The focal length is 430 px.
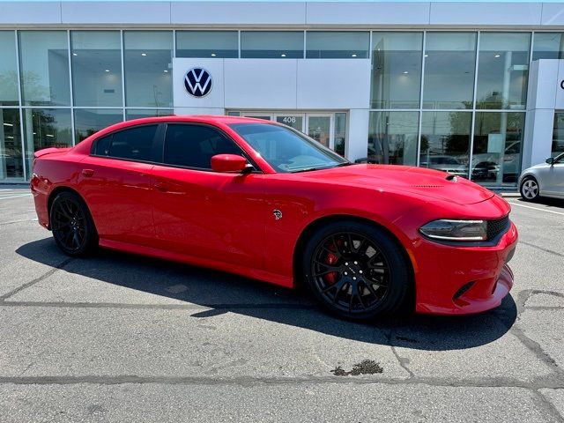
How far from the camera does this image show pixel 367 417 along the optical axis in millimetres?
2178

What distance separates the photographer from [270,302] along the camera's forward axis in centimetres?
370

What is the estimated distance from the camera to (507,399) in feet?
7.58

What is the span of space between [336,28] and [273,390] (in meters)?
13.2

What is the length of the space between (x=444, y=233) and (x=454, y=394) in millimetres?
1016

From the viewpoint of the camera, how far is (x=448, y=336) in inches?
121

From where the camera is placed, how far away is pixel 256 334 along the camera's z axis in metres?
3.10

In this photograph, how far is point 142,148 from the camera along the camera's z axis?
14.5ft

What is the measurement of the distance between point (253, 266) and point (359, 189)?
44.8 inches

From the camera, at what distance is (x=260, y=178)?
3.54 meters

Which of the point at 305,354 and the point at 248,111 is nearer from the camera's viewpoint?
the point at 305,354

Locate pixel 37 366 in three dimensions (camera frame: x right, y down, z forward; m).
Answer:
(-1.50, 0.95, 2.65)

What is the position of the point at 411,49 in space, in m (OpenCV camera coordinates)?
(4.15, -5.16, 13.77)

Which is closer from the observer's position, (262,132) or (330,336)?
(330,336)

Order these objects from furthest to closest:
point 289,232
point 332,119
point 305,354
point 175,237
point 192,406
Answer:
1. point 332,119
2. point 175,237
3. point 289,232
4. point 305,354
5. point 192,406

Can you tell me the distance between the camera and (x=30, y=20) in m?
13.9

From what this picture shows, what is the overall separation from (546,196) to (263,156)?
31.0ft

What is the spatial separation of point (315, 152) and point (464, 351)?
225 cm

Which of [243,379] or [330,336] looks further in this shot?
[330,336]

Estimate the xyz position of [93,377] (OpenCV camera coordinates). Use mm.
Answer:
(-1101, 972, 2525)

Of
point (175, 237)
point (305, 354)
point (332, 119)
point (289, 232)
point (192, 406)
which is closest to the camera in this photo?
point (192, 406)

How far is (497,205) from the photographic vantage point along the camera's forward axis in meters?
3.28

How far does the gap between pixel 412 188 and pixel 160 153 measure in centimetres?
245
